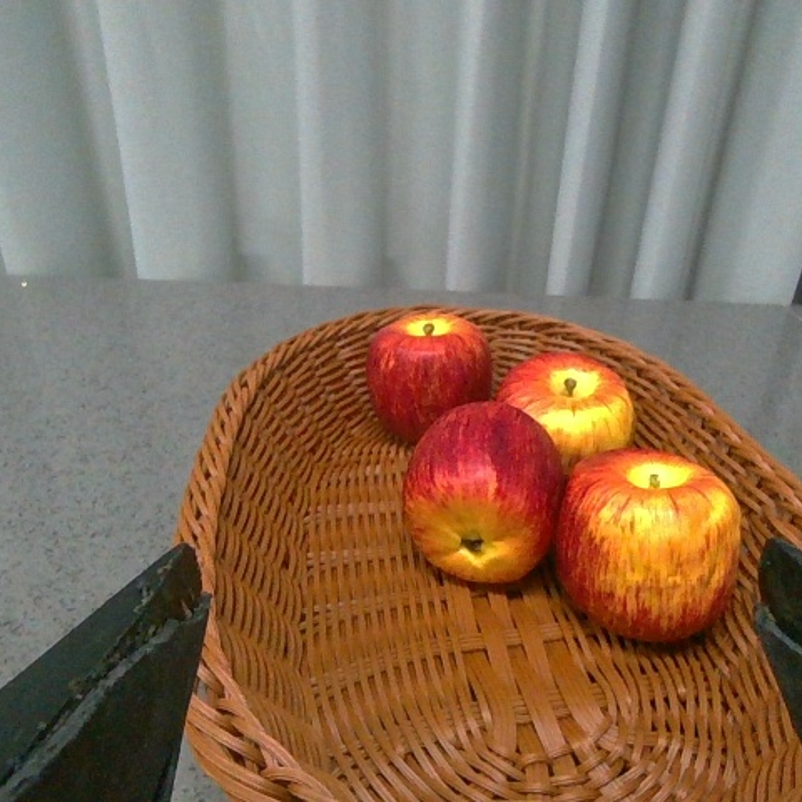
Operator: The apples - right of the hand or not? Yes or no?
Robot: Yes
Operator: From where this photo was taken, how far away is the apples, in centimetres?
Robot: 25.7 centimeters
